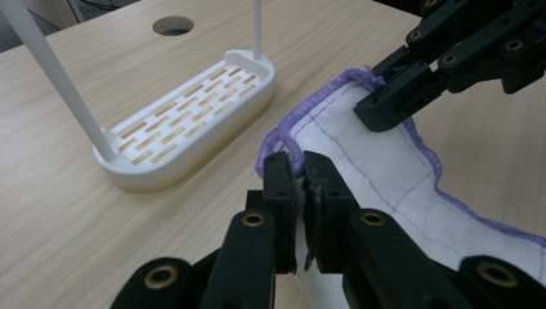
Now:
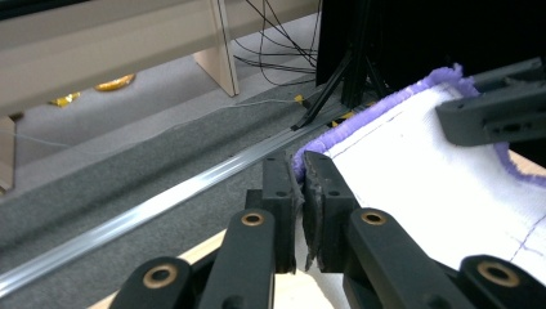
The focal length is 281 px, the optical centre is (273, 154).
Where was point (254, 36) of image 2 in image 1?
out of view
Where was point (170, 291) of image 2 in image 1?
on the gripper
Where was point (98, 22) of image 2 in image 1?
out of view
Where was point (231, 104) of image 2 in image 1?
hidden
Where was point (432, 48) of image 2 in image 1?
out of view
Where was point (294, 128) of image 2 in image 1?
hidden
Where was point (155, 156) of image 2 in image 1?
out of view
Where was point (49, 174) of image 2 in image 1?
out of view
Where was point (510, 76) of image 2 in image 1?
moved
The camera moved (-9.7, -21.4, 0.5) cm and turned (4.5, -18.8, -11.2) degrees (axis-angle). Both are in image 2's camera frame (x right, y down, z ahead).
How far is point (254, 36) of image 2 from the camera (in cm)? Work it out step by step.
In image 1: out of view, so can't triangulate
Depth by eye ≈ 202.9 cm
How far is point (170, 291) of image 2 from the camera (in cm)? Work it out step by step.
In image 1: it moves with the camera, so can't triangulate
Depth by eye ≈ 5.0 cm
